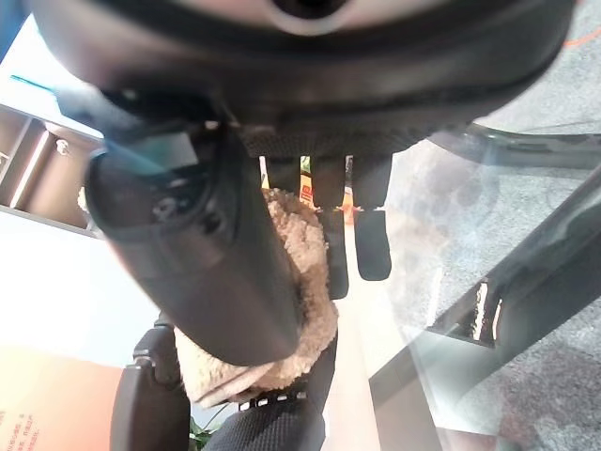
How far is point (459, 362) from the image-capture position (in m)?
0.25

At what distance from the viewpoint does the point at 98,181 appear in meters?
0.05

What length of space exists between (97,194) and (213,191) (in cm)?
2.2

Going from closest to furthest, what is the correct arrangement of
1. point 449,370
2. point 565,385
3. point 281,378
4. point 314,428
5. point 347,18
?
point 347,18 → point 281,378 → point 314,428 → point 565,385 → point 449,370

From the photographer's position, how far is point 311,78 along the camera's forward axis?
44mm

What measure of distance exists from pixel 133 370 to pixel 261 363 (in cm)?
13.5

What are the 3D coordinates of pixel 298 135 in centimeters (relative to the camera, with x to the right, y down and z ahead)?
(-0.1, -2.2, 6.3)

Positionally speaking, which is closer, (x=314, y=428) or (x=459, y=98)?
(x=459, y=98)

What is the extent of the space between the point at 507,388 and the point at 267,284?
0.796 ft

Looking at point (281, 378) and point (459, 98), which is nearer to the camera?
point (459, 98)

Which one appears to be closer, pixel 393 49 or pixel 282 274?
pixel 393 49

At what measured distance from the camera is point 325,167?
0.348 feet

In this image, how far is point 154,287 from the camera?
6.0 centimetres

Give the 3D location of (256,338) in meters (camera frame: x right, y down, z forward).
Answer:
(-0.013, 0.031, 0.082)

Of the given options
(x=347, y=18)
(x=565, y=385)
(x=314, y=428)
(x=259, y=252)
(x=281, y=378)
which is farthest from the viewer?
(x=565, y=385)

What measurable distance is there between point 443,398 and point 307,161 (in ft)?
0.87

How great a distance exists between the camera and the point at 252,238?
63 millimetres

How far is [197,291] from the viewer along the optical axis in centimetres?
6.3

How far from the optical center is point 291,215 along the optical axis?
102mm

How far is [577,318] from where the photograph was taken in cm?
18.3

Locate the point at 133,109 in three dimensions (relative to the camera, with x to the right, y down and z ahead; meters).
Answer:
(-0.029, -0.021, 0.049)

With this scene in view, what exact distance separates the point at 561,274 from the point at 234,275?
0.787 ft
